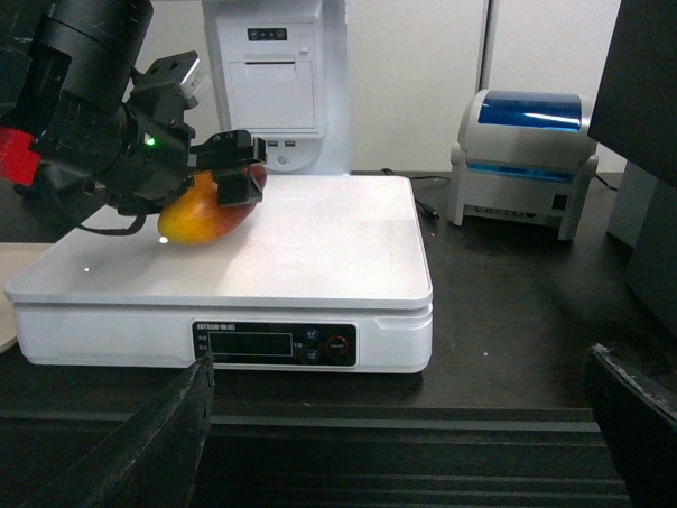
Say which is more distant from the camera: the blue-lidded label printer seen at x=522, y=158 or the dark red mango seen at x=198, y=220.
The blue-lidded label printer.
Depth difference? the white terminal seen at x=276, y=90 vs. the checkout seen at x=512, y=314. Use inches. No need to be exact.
Around 4 inches.
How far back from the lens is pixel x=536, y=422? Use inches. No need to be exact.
Around 14 inches.
